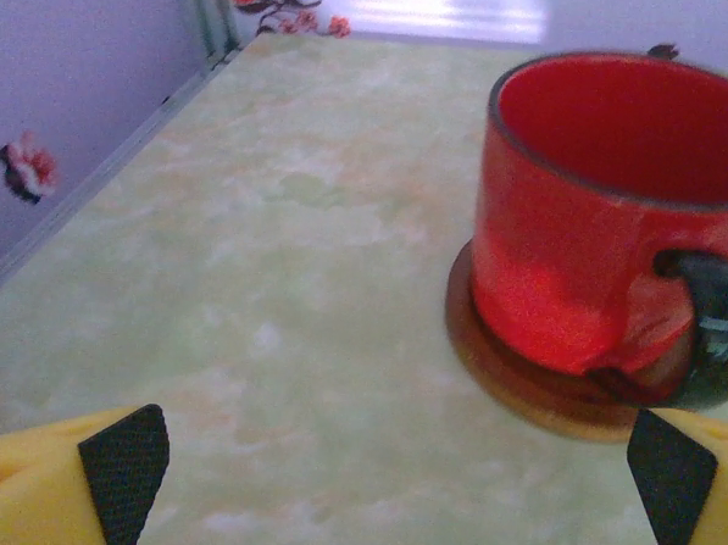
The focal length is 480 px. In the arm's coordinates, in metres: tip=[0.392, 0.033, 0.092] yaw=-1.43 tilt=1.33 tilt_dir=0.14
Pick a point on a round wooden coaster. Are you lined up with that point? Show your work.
Round wooden coaster: at (567, 405)
Where the gripper would land if it went straight down: (394, 528)
Gap right in the image: about 0.060 m
Gap up in the image: about 0.036 m
Image right, in the arm's axes = (cos(yaw), sin(yaw)) = (cos(-1.43), sin(-1.43)) = (0.140, -0.990)
Image up, in the arm's axes = (-sin(yaw), cos(yaw)) = (0.990, 0.140)
Move = gap right * image right + gap up * image up = 0.060 * (0.140, -0.990) + 0.036 * (0.990, 0.140) = (0.044, -0.054) m
Goal = tip + move = (0.392, 0.033) + (0.044, -0.054) = (0.436, -0.021) m
Length of the move = sqrt(0.044^2 + (-0.054)^2) = 0.070 m
Lined up (within 0.02 m)? 0.070 >= 0.02, so no
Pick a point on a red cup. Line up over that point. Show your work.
Red cup: at (629, 178)
Where the gripper would land if it went straight down: (394, 528)
Gap right in the image: about 0.091 m
Gap up in the image: about 0.109 m
Image right, in the arm's axes = (cos(yaw), sin(yaw)) = (cos(-1.43), sin(-1.43)) = (0.140, -0.990)
Image up, in the arm's axes = (-sin(yaw), cos(yaw)) = (0.990, 0.140)
Move = gap right * image right + gap up * image up = 0.091 * (0.140, -0.990) + 0.109 * (0.990, 0.140) = (0.121, -0.075) m
Goal = tip + move = (0.392, 0.033) + (0.121, -0.075) = (0.513, -0.042) m
Length of the move = sqrt(0.121^2 + (-0.075)^2) = 0.142 m
Lined up to begin with (within 0.02 m)? 0.142 >= 0.02, so no
